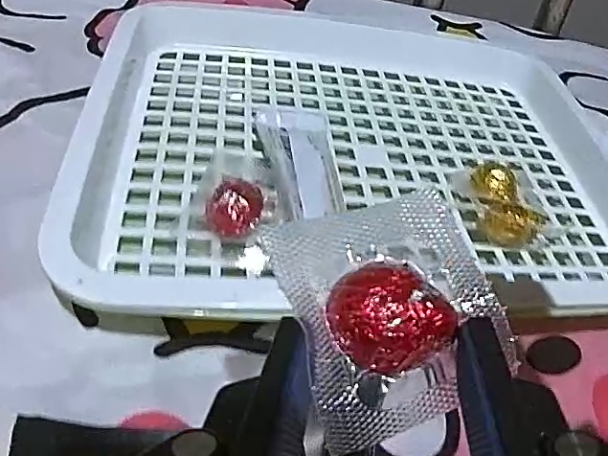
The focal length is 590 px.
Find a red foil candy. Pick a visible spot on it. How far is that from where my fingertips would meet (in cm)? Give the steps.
Where the fingertips would meet: pixel (381, 337), depth ≈ 13.1 cm
Red foil candy: pixel (389, 320), depth ≈ 12.0 cm
Ahead = object depth - fingertip depth = 12.0 - 13.1 = -1.1 cm
Right of the fingertips ≈ 0.2 cm
Down from the fingertips ≈ -0.6 cm
Total distance = √(ahead² + right² + down²) = √((-1.1)² + 0.2² + (-0.6)²) = 1.3 cm
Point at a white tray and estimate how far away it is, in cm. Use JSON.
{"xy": [416, 108], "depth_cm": 39.1}
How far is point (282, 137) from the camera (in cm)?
31.0
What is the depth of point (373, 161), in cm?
33.3
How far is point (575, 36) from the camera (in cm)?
175.9
